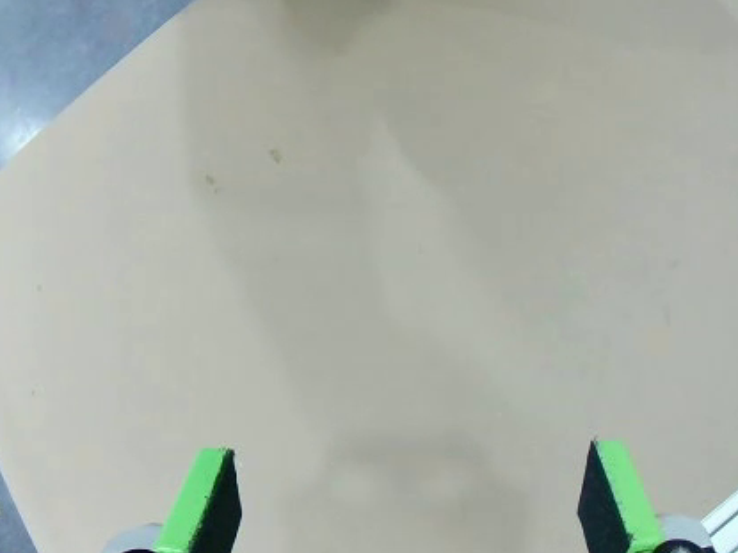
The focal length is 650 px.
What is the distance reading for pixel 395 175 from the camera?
46.4 cm

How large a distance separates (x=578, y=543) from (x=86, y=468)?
386 mm

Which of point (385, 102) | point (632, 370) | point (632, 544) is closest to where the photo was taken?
point (632, 544)

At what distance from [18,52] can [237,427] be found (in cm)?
179.9

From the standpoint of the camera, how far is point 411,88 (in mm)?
473

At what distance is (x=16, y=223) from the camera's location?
541 millimetres

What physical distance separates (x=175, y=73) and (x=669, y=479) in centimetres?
50.5

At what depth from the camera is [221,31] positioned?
20.55 inches

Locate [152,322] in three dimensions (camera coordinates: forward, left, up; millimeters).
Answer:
(489, 171, -38)

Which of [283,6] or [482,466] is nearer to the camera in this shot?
[482,466]

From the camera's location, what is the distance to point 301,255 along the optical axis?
0.470 metres

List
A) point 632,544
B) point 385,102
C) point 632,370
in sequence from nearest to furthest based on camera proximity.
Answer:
point 632,544, point 632,370, point 385,102

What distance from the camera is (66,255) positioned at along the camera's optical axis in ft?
1.708

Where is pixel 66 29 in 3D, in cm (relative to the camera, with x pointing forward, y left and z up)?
(168.5, 90.0, 74.6)

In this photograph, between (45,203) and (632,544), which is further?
(45,203)

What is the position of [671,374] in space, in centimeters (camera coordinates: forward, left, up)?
(39.7, -20.4, -6.6)

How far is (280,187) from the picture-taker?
48.3 cm

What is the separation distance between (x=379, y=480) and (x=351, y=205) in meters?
0.198

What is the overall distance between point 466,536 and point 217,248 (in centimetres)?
28.1

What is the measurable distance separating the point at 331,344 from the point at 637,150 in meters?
0.259

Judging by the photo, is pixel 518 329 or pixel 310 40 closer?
pixel 518 329

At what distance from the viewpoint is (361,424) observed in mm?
440

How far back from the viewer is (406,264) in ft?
1.482
